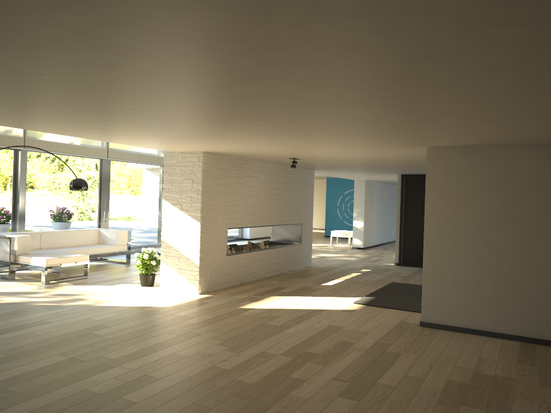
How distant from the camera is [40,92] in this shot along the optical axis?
2976mm

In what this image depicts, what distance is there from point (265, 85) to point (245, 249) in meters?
5.73

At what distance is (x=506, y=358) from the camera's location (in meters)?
4.17

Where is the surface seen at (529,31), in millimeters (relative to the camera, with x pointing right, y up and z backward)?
(897, 598, -1687)

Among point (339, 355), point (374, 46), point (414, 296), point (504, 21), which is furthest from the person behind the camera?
point (414, 296)

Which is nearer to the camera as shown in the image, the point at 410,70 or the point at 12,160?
the point at 410,70

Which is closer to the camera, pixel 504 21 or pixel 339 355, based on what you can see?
pixel 504 21

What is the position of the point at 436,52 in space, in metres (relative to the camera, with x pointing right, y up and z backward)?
(0.66, 0.61, -1.95)

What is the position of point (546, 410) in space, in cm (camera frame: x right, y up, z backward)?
(178, -138, -314)

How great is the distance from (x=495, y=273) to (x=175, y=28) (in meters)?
4.26

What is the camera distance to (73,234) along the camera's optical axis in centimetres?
867

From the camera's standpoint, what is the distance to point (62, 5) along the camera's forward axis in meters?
1.59

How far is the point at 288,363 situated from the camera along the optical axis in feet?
12.8

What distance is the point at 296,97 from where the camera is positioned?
290 cm

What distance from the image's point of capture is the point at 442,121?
355 centimetres

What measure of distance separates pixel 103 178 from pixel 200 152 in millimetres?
4447

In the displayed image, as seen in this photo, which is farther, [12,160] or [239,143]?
[12,160]

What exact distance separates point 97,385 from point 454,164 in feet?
12.9

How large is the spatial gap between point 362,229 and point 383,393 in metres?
10.2

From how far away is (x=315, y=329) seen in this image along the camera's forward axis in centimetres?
491

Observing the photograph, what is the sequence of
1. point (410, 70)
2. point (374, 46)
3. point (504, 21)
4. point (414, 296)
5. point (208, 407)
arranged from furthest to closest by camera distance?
point (414, 296) > point (208, 407) > point (410, 70) > point (374, 46) > point (504, 21)

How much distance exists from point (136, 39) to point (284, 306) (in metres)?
4.55

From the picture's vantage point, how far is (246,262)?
7544mm
